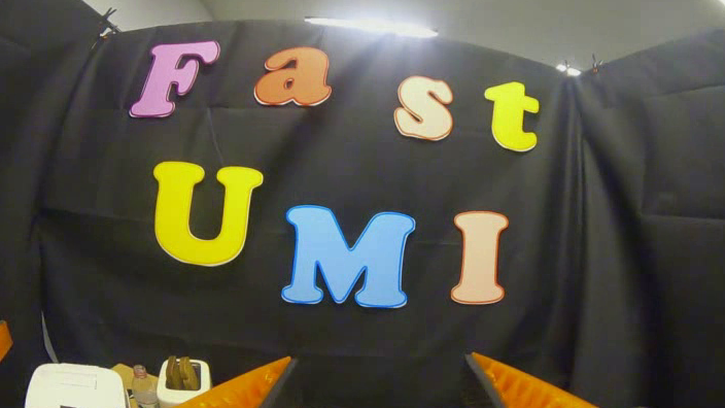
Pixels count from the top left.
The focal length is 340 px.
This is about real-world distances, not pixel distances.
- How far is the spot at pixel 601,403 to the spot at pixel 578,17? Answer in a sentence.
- Measured point to point, the spot at pixel 601,403 and the spot at pixel 578,17 are 3.021 meters apart.
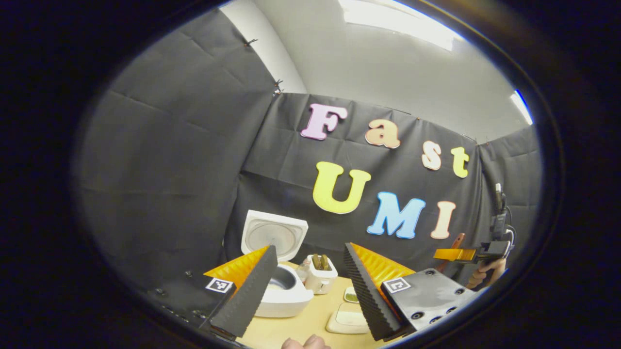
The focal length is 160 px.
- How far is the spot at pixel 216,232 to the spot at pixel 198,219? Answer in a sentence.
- Measured point to point, the spot at pixel 216,232 and the spot at pixel 198,219 are 0.210 meters apart.
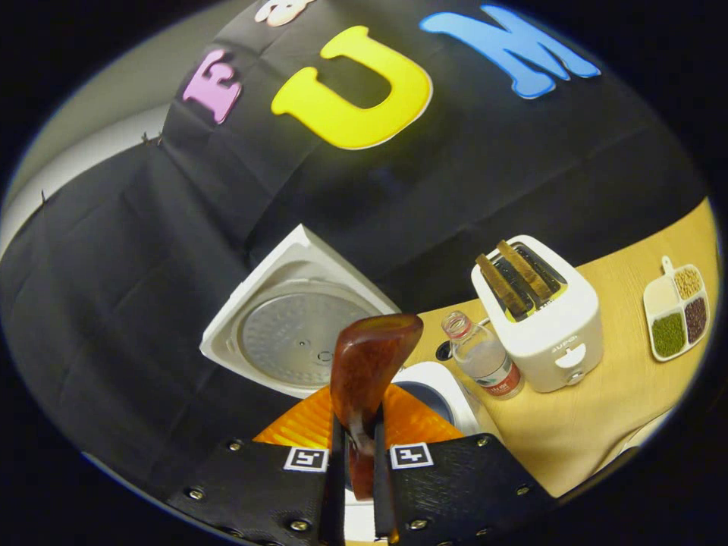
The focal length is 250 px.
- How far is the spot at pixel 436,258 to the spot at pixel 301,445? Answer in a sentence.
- Measured point to point, the spot at pixel 436,258 and the spot at pixel 301,445 are 0.545 meters apart.
